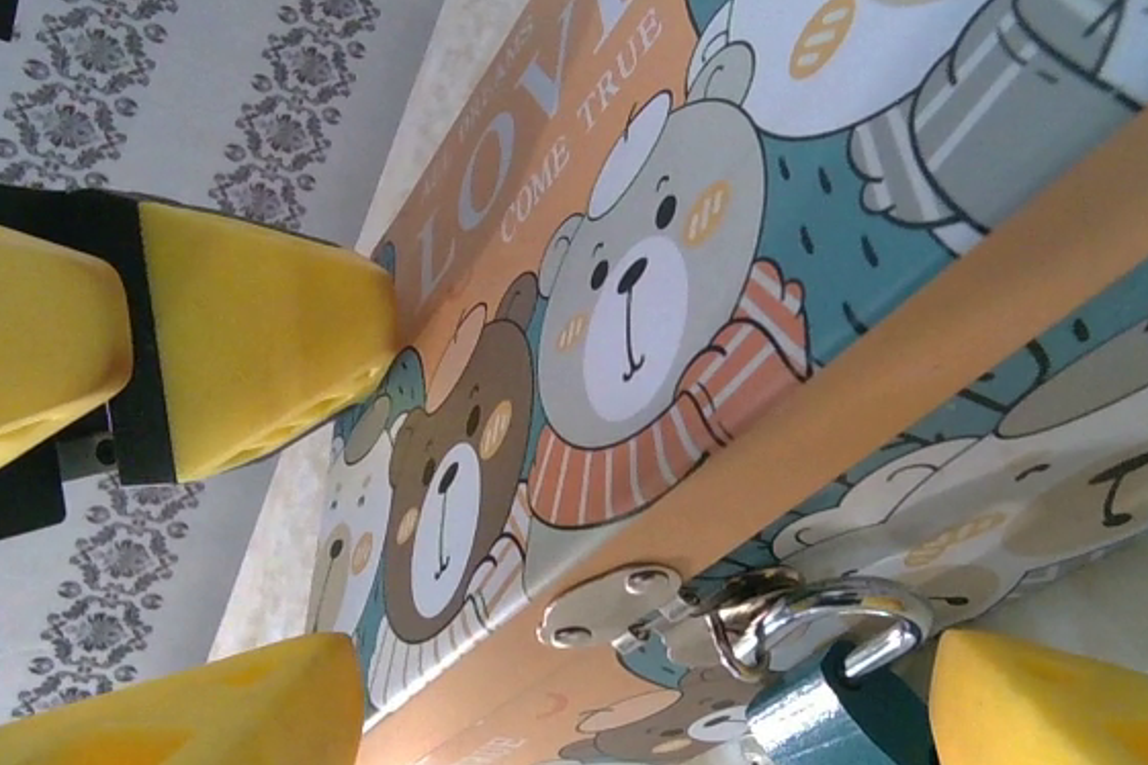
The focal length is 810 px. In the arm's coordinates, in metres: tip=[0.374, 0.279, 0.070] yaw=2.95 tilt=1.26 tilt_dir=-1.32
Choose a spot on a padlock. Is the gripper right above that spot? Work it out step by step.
Padlock: at (848, 747)
Where the gripper would land: (846, 705)
Error right in the image ~ -0.003 m
Error up in the image ~ -0.005 m
Image right, in the arm's axes = (cos(yaw), sin(yaw)) = (cos(2.95), sin(2.95)) = (-0.982, 0.190)
Image up, in the arm's axes = (-sin(yaw), cos(yaw)) = (-0.190, -0.982)
Move = error right * image right + error up * image up = -0.003 * (-0.982, 0.190) + (-0.005) * (-0.190, -0.982) = (0.004, 0.004) m
Target = tip + move = (0.374, 0.279) + (0.004, 0.004) = (0.378, 0.283) m
Distance to move = sqrt(0.004**2 + 0.004**2) = 0.006 m
Lined up (within 0.02 m)? 0.006 < 0.02, so yes
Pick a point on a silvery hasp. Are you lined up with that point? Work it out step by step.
Silvery hasp: at (639, 624)
Where the gripper would land: (846, 705)
Error right in the image ~ -0.005 m
Error up in the image ~ 0.007 m
Image right, in the arm's axes = (cos(yaw), sin(yaw)) = (cos(2.95), sin(2.95)) = (-0.982, 0.190)
Image up, in the arm's axes = (-sin(yaw), cos(yaw)) = (-0.190, -0.982)
Move = error right * image right + error up * image up = -0.005 * (-0.982, 0.190) + 0.007 * (-0.190, -0.982) = (0.004, -0.008) m
Target = tip + move = (0.374, 0.279) + (0.004, -0.008) = (0.378, 0.271) m
Distance to move = sqrt(0.004**2 + (-0.008)**2) = 0.009 m
Lined up (within 0.02 m)? 0.009 < 0.02, so yes
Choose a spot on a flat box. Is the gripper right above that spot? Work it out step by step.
Flat box: at (604, 138)
Where the gripper would land: (846, 705)
Error right in the image ~ 0.012 m, ignoring height (the point only appears left of the landing spot because of the viewpoint)
Error up in the image ~ 0.069 m
Image right, in the arm's axes = (cos(yaw), sin(yaw)) = (cos(2.95), sin(2.95)) = (-0.982, 0.190)
Image up, in the arm's axes = (-sin(yaw), cos(yaw)) = (-0.190, -0.982)
Move = error right * image right + error up * image up = 0.012 * (-0.982, 0.190) + 0.069 * (-0.190, -0.982) = (-0.025, -0.065) m
Target = tip + move = (0.374, 0.279) + (-0.025, -0.065) = (0.349, 0.214) m
Distance to move = sqrt((-0.025)**2 + (-0.065)**2) = 0.070 m
Lined up (within 0.02 m)? 0.070 >= 0.02, so no
